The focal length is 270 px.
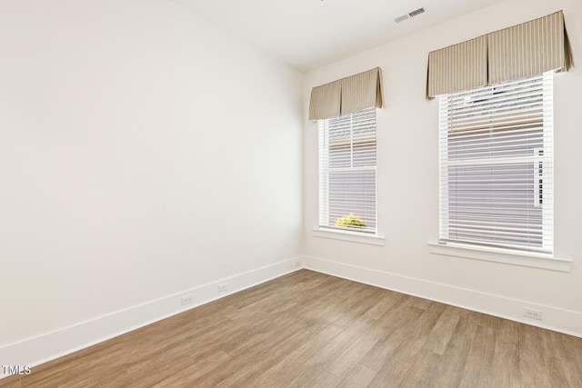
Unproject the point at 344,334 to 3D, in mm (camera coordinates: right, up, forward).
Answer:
(460, -1219, 2309)

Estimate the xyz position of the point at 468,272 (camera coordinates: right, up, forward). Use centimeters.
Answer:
(186, -82, 280)

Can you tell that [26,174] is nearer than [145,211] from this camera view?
Yes

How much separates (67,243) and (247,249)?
182cm

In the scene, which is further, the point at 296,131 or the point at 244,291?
the point at 296,131

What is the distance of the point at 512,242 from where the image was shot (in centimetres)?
262

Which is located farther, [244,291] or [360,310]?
[244,291]

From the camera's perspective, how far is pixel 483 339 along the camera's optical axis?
2225 millimetres

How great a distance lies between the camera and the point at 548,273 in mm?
2404

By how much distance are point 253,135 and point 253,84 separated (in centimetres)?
66

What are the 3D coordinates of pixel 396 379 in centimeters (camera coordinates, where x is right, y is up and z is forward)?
(70, -123, 177)

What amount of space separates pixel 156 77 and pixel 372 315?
313 centimetres

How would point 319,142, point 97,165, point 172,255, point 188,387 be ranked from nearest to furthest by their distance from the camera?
point 188,387
point 97,165
point 172,255
point 319,142

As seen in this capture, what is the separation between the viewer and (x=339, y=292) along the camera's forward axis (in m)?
3.26

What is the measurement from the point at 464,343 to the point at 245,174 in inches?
108

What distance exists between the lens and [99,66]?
2209 millimetres

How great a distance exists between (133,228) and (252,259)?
1.51m

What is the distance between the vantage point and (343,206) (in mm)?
3914

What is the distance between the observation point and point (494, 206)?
271cm

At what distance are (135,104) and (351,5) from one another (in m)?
2.29

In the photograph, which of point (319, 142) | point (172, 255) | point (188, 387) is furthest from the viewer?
point (319, 142)

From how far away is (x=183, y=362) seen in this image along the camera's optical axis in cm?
194

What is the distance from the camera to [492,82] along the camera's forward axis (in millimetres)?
2609
